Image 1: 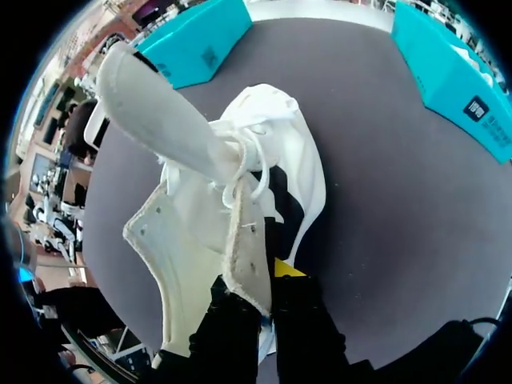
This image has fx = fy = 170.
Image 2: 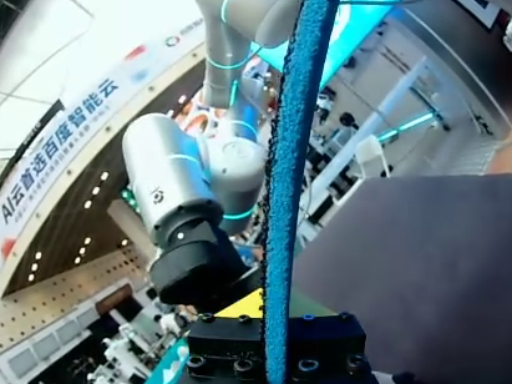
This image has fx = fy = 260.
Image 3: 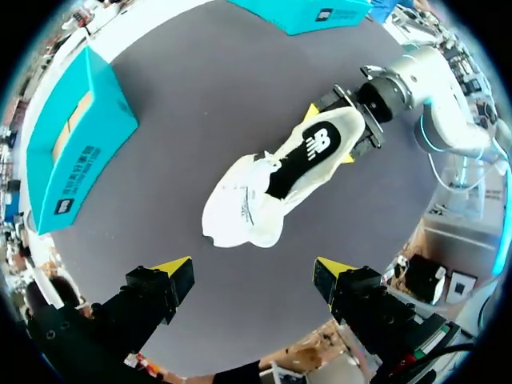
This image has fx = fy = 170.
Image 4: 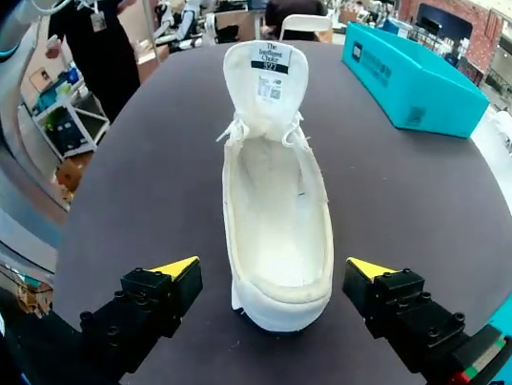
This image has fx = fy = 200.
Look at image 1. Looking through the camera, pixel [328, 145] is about 193 mm away.
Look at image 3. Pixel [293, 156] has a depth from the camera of 256 mm.
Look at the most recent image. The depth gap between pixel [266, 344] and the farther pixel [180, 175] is 122 mm.
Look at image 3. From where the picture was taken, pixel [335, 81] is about 287 mm away.
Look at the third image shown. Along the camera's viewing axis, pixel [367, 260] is 319 mm out.
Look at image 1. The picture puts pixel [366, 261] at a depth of 158 mm.
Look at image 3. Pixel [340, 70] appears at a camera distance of 286 mm.
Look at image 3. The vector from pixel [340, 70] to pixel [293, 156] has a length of 284 mm.
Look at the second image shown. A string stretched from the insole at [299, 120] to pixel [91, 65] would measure 7600 mm.
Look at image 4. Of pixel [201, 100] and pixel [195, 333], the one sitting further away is pixel [201, 100].
